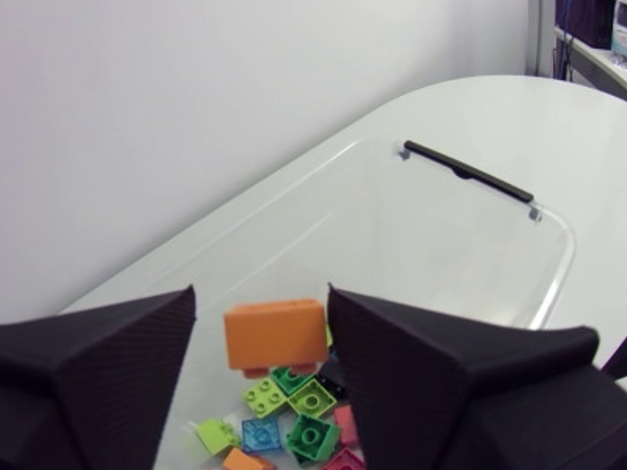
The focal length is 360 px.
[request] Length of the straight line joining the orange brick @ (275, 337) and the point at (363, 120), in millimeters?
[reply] 605 millimeters
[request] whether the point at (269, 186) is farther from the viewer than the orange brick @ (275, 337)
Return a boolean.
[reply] true
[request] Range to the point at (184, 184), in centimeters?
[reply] 48.4 centimeters
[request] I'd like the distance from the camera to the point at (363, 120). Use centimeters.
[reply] 64.4 centimeters
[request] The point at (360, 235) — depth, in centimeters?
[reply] 31.4 centimeters
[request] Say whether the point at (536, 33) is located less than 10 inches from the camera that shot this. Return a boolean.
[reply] false
